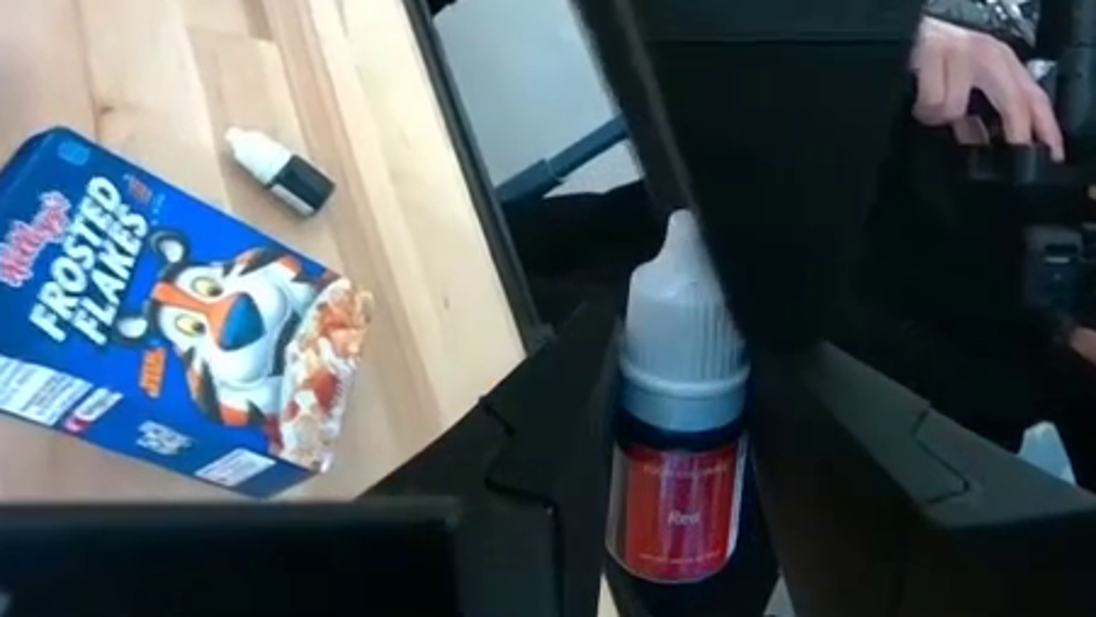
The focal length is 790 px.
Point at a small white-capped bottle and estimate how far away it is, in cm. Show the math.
Pixel: (278, 168)
Edge pixels: (229, 129), (322, 203)
Span in the image = √((322 − 229)² + (203 − 129)²) = 119 px
Actual span ≈ 4.8 cm
Depth = focal length × actual span ÷ span in the image = 790 × 4.8 ÷ 119 = 31.9 cm
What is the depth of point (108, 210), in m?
0.24
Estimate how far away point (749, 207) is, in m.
0.09
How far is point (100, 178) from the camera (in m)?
0.25
